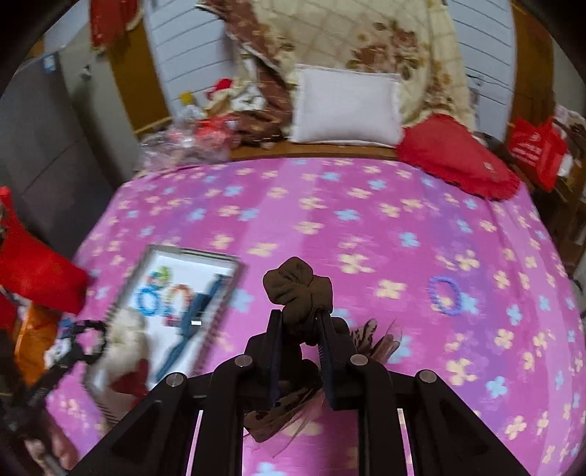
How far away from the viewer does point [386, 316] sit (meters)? 0.295
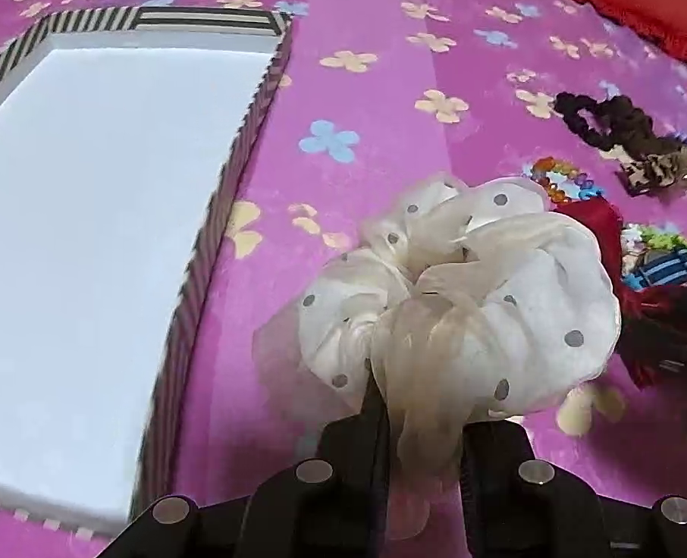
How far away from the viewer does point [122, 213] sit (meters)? 0.227
